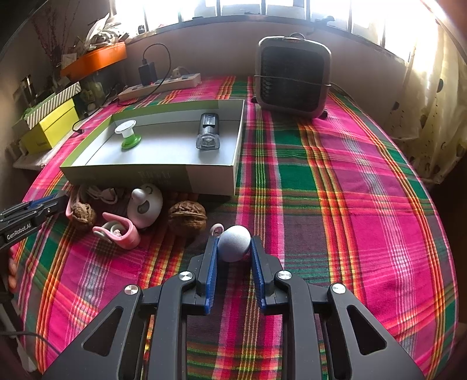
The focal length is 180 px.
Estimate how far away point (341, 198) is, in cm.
15.3
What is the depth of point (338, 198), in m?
0.154
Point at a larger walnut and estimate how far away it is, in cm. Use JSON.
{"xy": [187, 215], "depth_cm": 12.3}
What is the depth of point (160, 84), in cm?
38.9
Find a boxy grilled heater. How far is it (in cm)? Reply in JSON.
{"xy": [292, 70], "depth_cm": 20.1}
